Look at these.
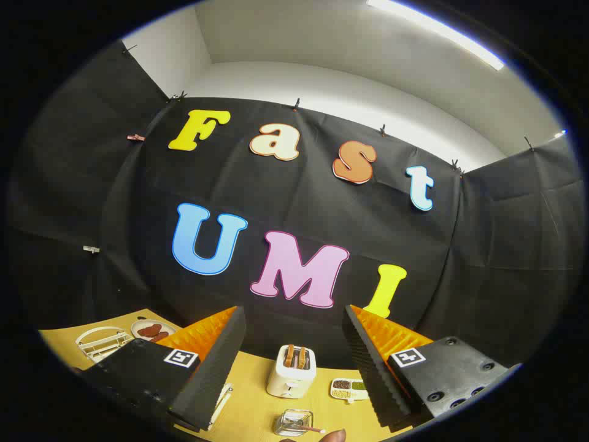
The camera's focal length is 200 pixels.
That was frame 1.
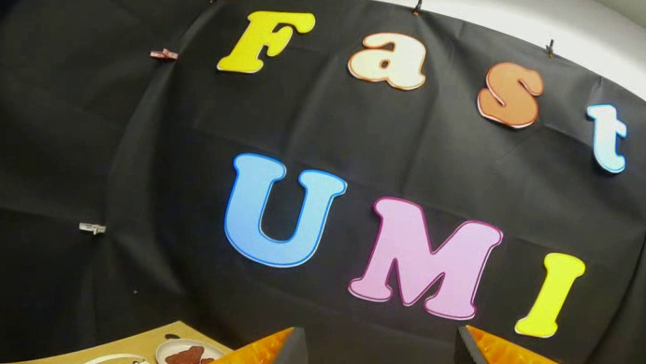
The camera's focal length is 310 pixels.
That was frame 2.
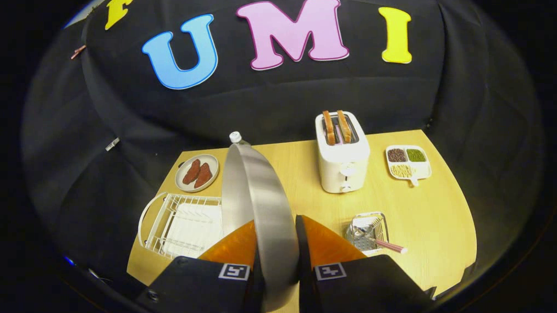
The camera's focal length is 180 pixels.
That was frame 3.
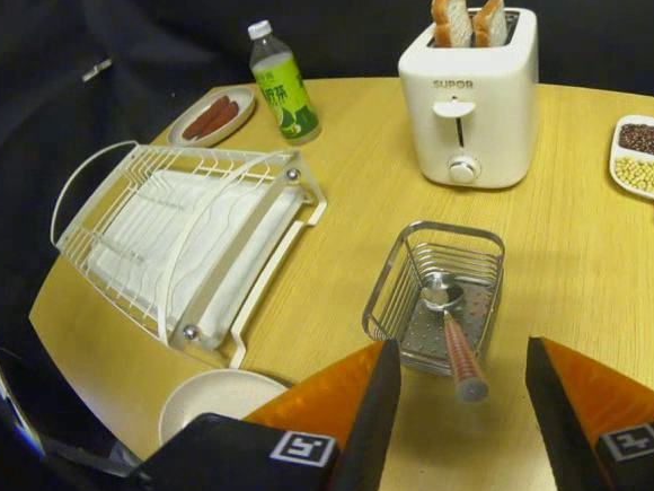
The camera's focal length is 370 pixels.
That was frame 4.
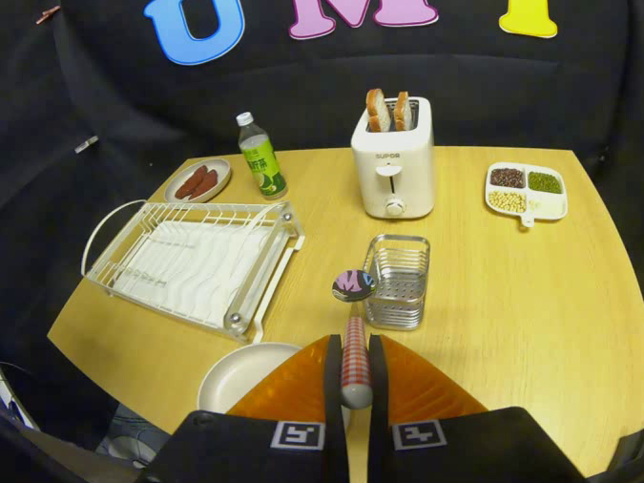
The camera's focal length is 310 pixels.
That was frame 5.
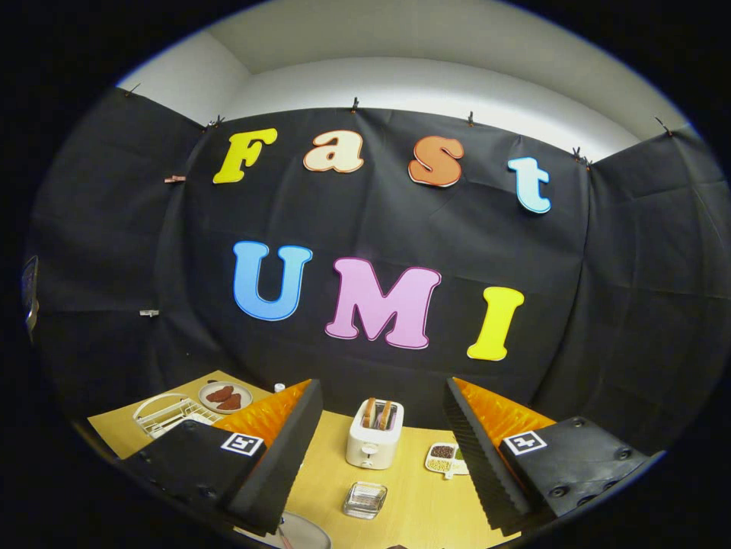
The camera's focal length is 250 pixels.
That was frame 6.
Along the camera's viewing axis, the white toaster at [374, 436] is 0.462 m out.
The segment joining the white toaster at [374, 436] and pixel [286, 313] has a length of 0.559 m.
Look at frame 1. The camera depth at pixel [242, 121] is 0.929 m.
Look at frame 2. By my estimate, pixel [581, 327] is 0.584 m from the camera.
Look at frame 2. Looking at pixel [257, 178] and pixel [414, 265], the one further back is pixel [257, 178].
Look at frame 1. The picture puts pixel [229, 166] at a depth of 0.865 m.
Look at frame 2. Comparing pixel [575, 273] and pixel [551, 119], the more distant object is pixel [551, 119].
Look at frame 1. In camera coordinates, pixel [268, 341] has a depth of 0.705 m.
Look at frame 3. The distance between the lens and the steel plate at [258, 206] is 0.104 m.
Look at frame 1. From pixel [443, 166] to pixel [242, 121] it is 1.206 m.
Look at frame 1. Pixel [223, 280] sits 0.751 m from the camera.
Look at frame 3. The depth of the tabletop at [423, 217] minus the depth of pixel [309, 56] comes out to -0.172 m.
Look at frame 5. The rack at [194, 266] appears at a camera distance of 0.541 m.
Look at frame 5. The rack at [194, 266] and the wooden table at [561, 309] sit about 0.591 m from each other.
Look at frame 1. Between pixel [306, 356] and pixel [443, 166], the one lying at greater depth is pixel [443, 166].
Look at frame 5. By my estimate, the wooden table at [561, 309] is 0.312 m from the camera.
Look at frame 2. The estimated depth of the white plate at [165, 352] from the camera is 0.591 m.
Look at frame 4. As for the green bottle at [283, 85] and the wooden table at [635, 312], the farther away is the green bottle.
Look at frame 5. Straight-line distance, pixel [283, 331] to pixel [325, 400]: 0.347 m.
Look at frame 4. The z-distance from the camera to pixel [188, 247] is 0.450 m.
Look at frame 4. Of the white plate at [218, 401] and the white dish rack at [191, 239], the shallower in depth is the white plate.
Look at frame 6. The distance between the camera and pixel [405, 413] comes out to 0.779 m.
